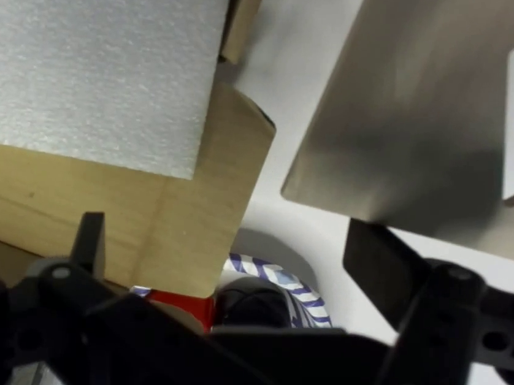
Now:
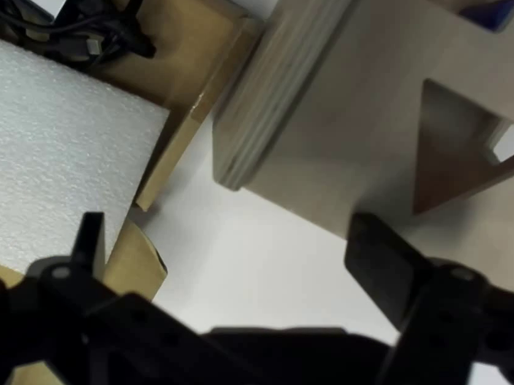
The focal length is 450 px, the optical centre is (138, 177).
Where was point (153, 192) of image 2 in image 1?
[240, 40]
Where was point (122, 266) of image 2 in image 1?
[219, 134]
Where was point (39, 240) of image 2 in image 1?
[119, 122]
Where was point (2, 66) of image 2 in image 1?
out of view
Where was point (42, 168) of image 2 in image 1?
[103, 36]
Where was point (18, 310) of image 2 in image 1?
on the gripper
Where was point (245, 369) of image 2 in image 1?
on the gripper
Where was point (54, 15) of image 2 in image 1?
out of view
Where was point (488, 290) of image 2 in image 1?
on the gripper
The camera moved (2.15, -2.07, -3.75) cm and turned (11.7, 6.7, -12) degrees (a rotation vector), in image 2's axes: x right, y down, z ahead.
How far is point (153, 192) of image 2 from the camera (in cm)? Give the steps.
Match in image 1: (240, 40)
Lens distortion: small
Without the rotation = (240, 40) rotated by (-11.7, -6.7, 12) degrees = (199, 154)
Parallax in x = 199 - 153 = 46 px
Pixels from centre = 199 - 138 = 61 px
Depth = (focal length * move right - pixels from centre * move ahead) / parallax = (450 * 2.15 - 61 * (-3.75)) / 46 = (967.5 - (-228.75)) / 46 = 1196.25 / 46 = 26.0 cm
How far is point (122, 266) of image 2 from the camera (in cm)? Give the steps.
Match in image 1: (219, 134)
Lens distortion: small
Without the rotation = (219, 134) rotated by (-11.7, -6.7, 12) degrees = (163, 238)
Parallax in x = 163 - 122 = 41 px
Pixels from centre = 163 - 138 = 25 px
Depth = (focal length * move right - pixels from centre * move ahead) / parallax = (450 * 2.15 - 25 * (-3.75)) / 41 = (967.5 - (-93.75)) / 41 = 1061.25 / 41 = 25.9 cm
